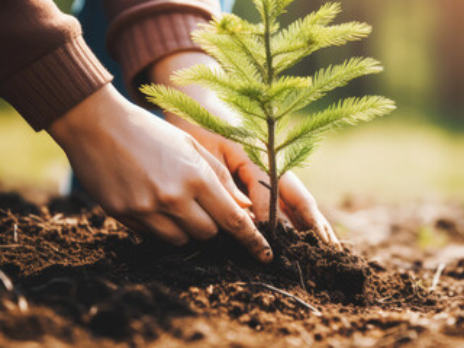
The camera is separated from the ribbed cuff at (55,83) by 40 cm.
